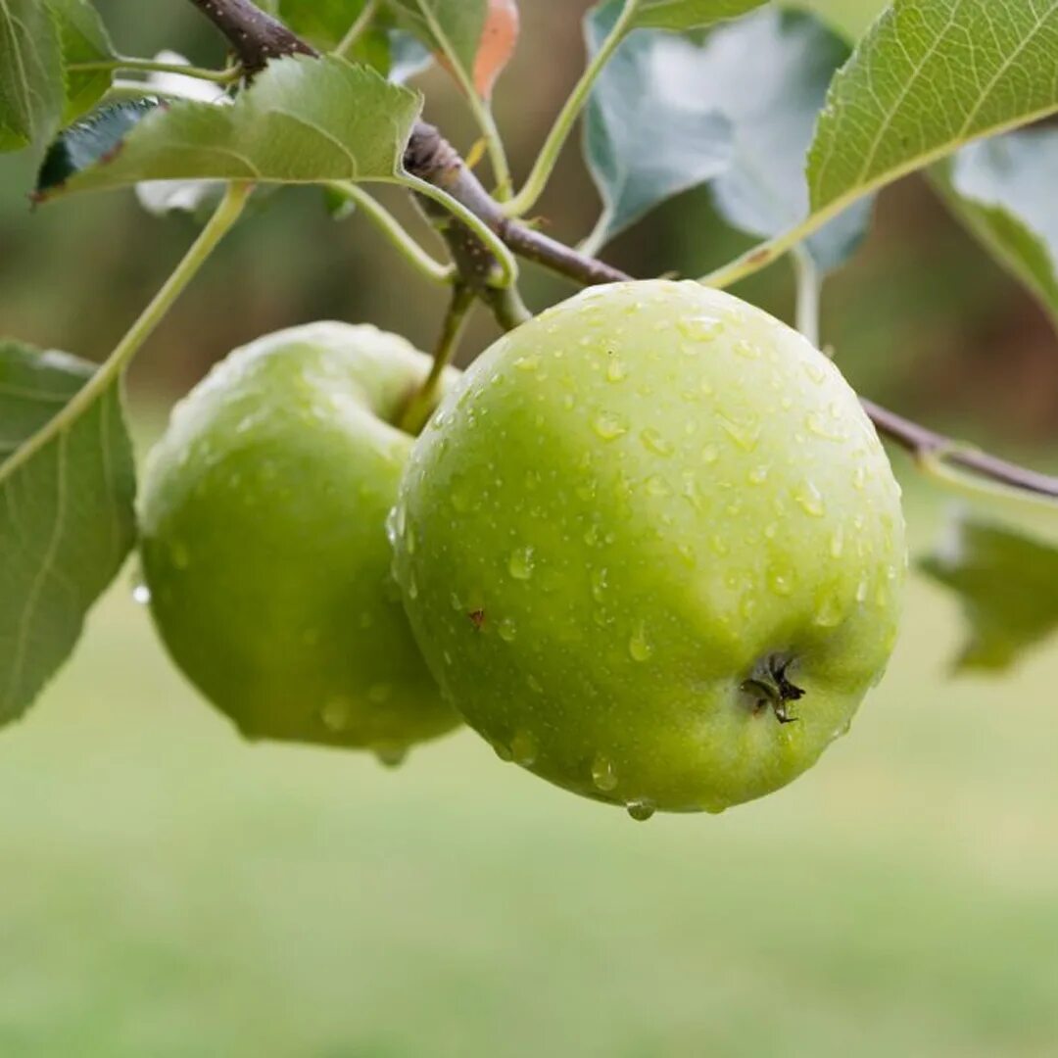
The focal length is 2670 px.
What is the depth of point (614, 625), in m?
0.37
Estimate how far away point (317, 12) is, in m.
0.47
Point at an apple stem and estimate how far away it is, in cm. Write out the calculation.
Position in the image: (440, 361)
Endpoints: (409, 433), (468, 287)
Span in the image = sqrt((468 - 409)^2 + (433 - 287)^2) = 157 px
Physical span: about 2.7 cm
Depth = focal length * physical span / span in the image = 2670 * 2.7 / 157 = 45.9 cm
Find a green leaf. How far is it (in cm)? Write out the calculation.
Position in the image: (251, 132)
Endpoints: (41, 170), (419, 107)
Span in the image = sqrt((419 - 41)^2 + (170 - 107)^2) = 383 px
Physical span: about 5.1 cm
Depth = focal length * physical span / span in the image = 2670 * 5.1 / 383 = 35.6 cm
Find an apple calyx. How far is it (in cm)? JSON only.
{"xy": [774, 687], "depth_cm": 38.6}
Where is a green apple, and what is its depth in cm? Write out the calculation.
Position in the image: (655, 548)
Endpoints: (574, 299), (731, 802)
Span in the image = sqrt((731 - 574)^2 + (802 - 299)^2) = 527 px
Physical span: about 7.5 cm
Depth = focal length * physical span / span in the image = 2670 * 7.5 / 527 = 38.0 cm
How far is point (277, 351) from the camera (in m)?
0.47
